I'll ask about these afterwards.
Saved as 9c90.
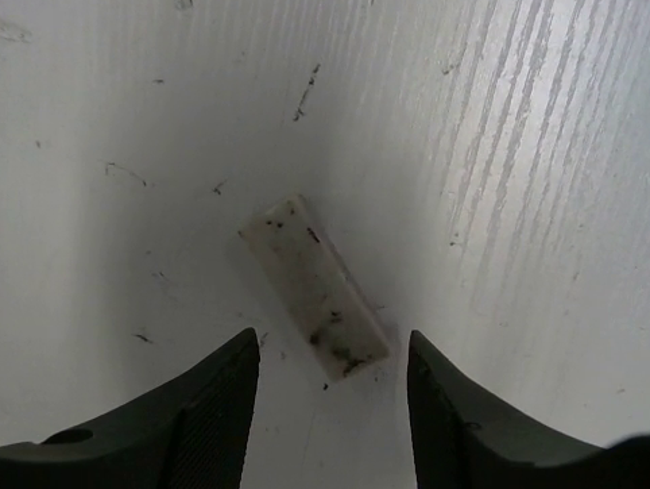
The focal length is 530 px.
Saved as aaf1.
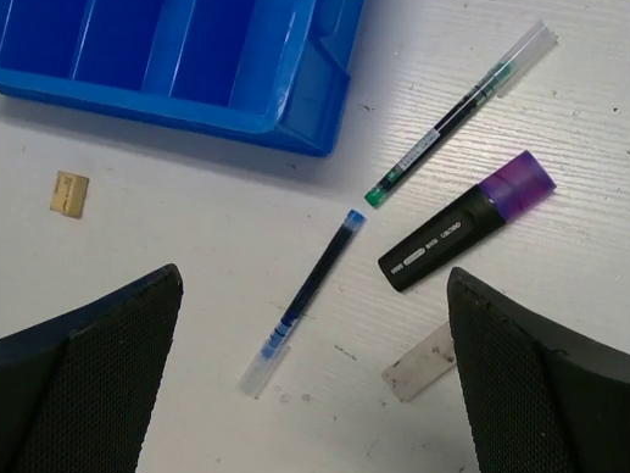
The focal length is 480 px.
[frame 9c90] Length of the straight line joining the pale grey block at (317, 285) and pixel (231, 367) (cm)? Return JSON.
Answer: {"result_cm": 4.0}
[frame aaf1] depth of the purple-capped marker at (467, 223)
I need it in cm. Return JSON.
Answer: {"result_cm": 25.9}
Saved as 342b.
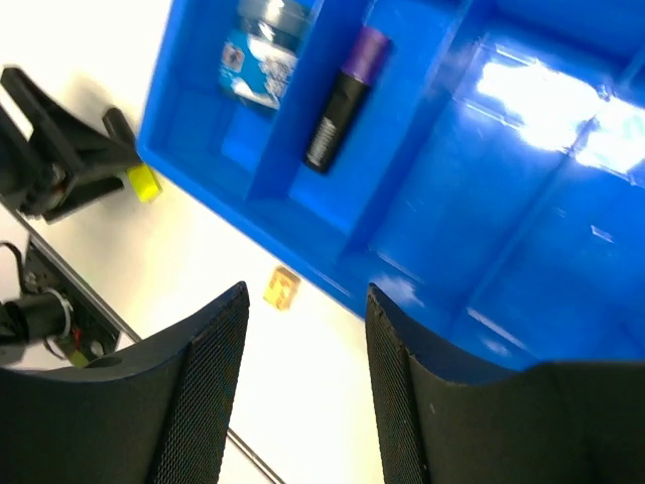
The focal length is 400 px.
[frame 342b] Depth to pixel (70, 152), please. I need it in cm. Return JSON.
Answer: {"result_cm": 31.7}
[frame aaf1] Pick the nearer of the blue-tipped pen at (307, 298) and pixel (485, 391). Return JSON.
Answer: {"result": "pixel (485, 391)"}
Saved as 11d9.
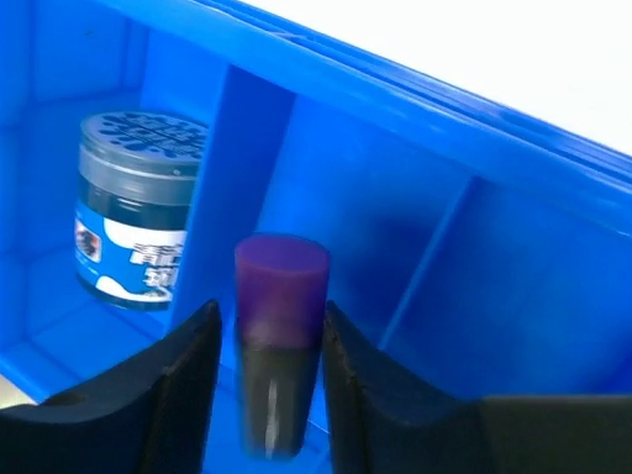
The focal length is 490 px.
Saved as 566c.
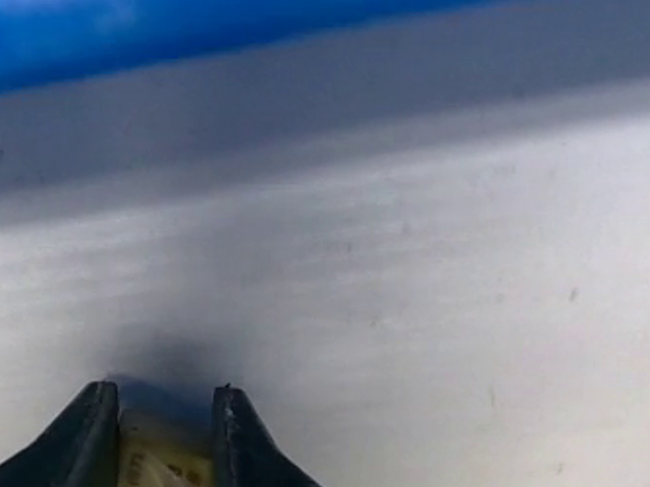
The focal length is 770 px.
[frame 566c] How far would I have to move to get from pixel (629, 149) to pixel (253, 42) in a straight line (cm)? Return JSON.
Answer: {"result_cm": 7.3}
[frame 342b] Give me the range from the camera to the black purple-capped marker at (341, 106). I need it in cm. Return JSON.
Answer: {"result_cm": 28.0}
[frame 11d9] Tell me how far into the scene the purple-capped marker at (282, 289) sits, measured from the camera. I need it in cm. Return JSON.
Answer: {"result_cm": 13.3}
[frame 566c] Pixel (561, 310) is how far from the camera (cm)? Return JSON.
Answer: {"result_cm": 15.6}
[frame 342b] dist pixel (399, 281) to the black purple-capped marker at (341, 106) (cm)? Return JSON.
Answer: {"result_cm": 13.0}
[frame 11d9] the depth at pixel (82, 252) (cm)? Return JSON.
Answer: {"result_cm": 20.1}
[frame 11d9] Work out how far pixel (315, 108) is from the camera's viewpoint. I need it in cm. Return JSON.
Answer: {"result_cm": 20.4}
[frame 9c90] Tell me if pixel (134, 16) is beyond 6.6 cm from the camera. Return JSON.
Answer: {"result": true}
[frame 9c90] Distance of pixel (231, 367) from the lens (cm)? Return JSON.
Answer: {"result_cm": 11.7}
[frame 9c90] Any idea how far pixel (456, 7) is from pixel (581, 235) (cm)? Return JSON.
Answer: {"result_cm": 7.1}
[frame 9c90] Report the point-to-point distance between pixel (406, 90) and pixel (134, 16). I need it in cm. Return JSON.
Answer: {"result_cm": 7.7}
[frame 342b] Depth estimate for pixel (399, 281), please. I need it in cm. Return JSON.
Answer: {"result_cm": 27.4}
